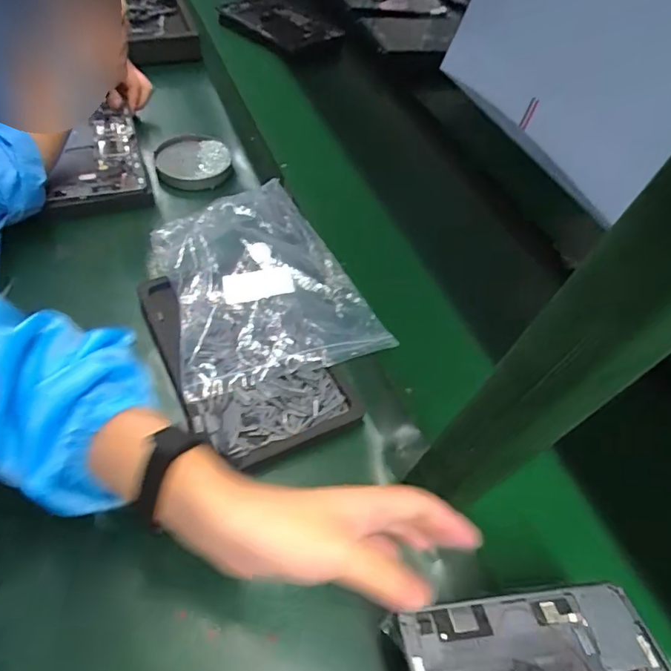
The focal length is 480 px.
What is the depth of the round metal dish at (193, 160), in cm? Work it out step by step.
Edges: (153, 162), (232, 162)
Physical size ≈ 11.5 cm
Size in pixels = 232 − 153 = 79 px
Distance = focal length × physical size / size in pixels = 480 × 11.5 / 79 = 69.9 cm
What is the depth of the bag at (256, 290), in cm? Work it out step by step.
Edges: (187, 397), (392, 334)
Physical size ≈ 24.8 cm
Size in pixels = √((392 − 187)² + (397 − 334)²) = 214 px
Distance = focal length × physical size / size in pixels = 480 × 24.8 / 214 = 55.6 cm
